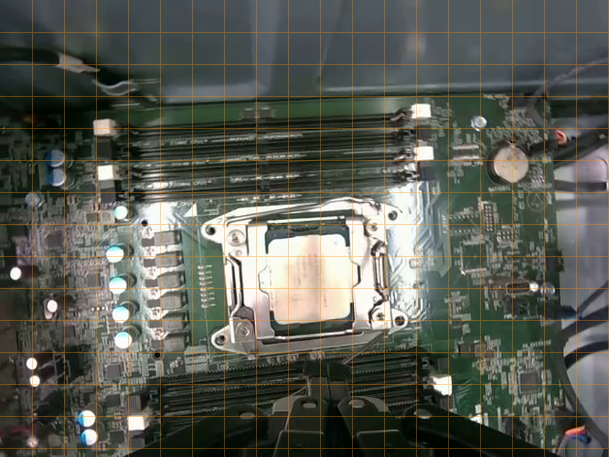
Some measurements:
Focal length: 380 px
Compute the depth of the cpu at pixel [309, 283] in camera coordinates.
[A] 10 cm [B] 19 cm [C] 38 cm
B
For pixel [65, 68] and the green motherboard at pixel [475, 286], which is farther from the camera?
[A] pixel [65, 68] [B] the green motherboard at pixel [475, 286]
B
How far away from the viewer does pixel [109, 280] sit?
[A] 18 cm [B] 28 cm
A
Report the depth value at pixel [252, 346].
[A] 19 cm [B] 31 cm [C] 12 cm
A
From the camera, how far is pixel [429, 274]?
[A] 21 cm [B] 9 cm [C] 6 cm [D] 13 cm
A
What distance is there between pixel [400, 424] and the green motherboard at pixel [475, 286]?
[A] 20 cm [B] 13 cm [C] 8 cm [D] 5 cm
B
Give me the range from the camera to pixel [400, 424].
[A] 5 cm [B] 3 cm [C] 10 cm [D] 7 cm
C
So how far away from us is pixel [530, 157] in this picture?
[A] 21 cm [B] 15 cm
A
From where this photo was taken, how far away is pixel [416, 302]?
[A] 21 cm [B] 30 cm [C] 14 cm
A
